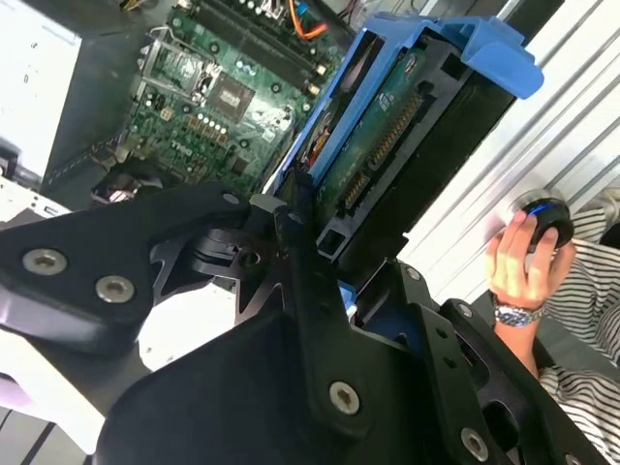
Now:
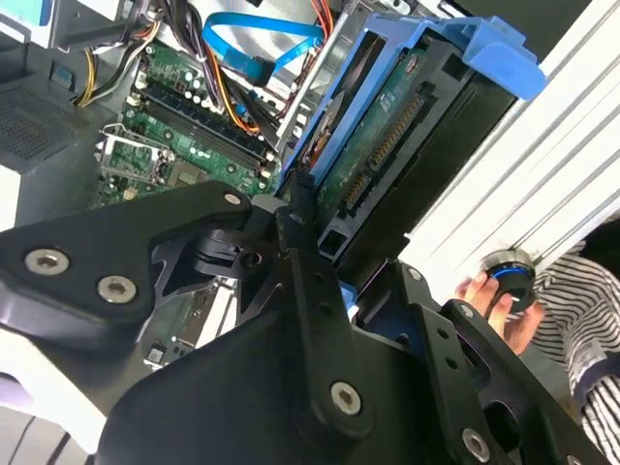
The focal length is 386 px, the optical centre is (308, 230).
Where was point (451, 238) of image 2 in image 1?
[488, 176]
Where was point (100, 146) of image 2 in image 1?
[145, 51]
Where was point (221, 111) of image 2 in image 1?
[277, 16]
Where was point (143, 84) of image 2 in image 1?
out of view
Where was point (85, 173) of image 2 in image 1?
[125, 82]
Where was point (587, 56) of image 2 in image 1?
out of view
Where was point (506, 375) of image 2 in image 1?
on the gripper
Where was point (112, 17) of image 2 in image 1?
out of view
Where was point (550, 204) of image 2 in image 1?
[588, 139]
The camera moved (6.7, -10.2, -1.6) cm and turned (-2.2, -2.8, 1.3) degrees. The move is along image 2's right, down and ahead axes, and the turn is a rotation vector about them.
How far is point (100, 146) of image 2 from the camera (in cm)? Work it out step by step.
Match in image 1: (145, 51)
Lens distortion: small
With the camera's turn undone = (145, 51) rotated by (2.2, 2.8, -1.3) degrees = (160, 40)
Shift in y = 40 - 146 = -106 px
Pixels from centre = 40 - 230 = -190 px
Depth = (focal length * move down - pixels from centre * move ahead) / shift = (386 * (-10.2) - (-190) * (-1.6)) / (-106) = (-3937.2 - 304) / (-106) = -4241.2 / (-106) = 40.0 cm
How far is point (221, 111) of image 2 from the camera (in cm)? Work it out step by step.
Match in image 1: (277, 16)
Lens distortion: small
With the camera's turn undone = (277, 16) rotated by (2.2, 2.8, -1.3) degrees = (290, -3)
Shift in y = -3 - 111 = -114 px
Pixels from centre = -3 - 230 = -233 px
Depth = (focal length * move down - pixels from centre * move ahead) / shift = (386 * (-10.2) - (-233) * (-1.6)) / (-114) = (-3937.2 - 372.8) / (-114) = -4310 / (-114) = 37.8 cm
